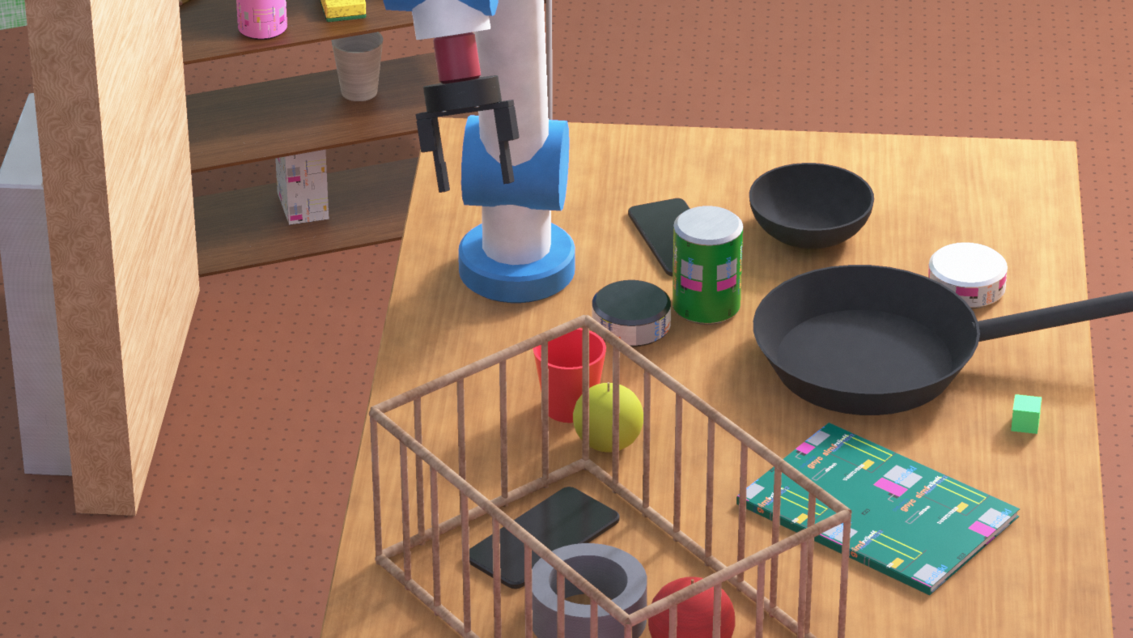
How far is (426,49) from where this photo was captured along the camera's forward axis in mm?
6203

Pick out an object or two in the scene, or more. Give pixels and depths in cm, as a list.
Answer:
- can (633, 311): 387.9 cm
- book (889, 508): 363.5 cm

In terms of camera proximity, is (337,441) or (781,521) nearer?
(781,521)

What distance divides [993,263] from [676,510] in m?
0.57

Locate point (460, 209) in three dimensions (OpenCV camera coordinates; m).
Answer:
(-0.121, -0.124, 4.110)

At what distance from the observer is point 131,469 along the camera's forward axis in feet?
16.67

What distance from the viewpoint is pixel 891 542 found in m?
3.59

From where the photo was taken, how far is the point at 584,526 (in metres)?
3.62

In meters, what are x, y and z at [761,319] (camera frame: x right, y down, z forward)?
(0.207, 0.000, 3.860)

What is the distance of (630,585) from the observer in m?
3.47

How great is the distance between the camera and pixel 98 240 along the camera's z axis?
4.87 m

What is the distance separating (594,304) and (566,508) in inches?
12.98

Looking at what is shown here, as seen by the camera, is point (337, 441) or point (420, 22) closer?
point (420, 22)

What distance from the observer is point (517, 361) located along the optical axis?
3.86m

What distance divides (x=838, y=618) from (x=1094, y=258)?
2.36m

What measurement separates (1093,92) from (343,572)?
2814 mm

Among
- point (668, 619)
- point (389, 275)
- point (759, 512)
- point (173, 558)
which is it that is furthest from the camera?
point (389, 275)

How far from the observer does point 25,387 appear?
16.806 ft
